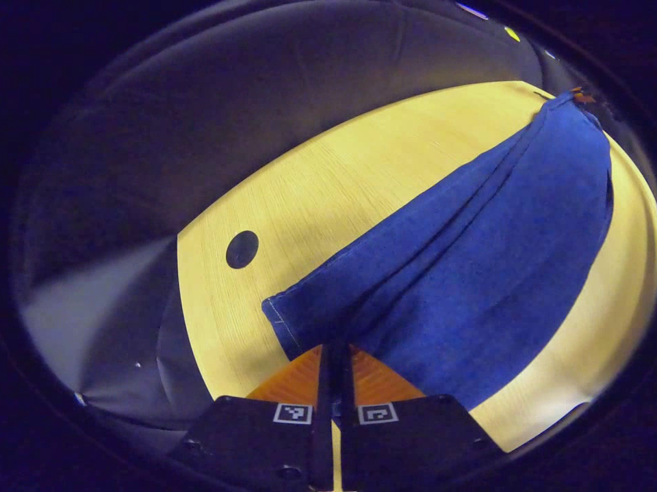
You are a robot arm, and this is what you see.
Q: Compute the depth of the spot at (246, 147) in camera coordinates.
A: around 28.0 centimetres
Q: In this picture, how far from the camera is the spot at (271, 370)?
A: around 18.3 centimetres
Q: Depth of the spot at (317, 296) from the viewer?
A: around 19.7 centimetres
